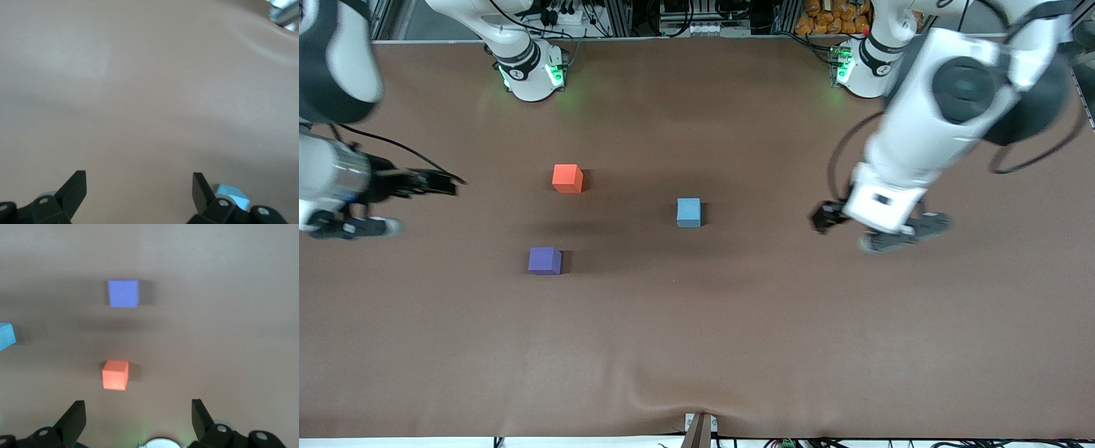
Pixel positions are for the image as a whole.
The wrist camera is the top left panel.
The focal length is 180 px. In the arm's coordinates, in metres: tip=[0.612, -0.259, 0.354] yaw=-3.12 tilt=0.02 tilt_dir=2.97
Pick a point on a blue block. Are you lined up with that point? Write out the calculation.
Blue block: pixel (230, 193)
Spot straight below the gripper: (145, 124)
Gap right in the picture ≈ 0.233 m
Gap up in the picture ≈ -0.194 m
Picture right, in the arm's axes = (cos(yaw), sin(yaw)) = (cos(-3.12), sin(-3.12)) = (-1.000, -0.022)
Picture up, in the arm's axes = (-sin(yaw), cos(yaw)) = (0.022, -1.000)
Move = gap right × picture right + gap up × picture up = 0.233 × (-1.000, -0.022) + (-0.194) × (0.022, -1.000) = (-0.237, 0.189) m
Target = tip + move = (0.612, -0.259) + (-0.237, 0.189) = (0.375, -0.070) m
Length of the move = √((-0.237)² + 0.189²) = 0.303 m
Lined up (within 0.02 m)? 0.303 ≥ 0.02, so no
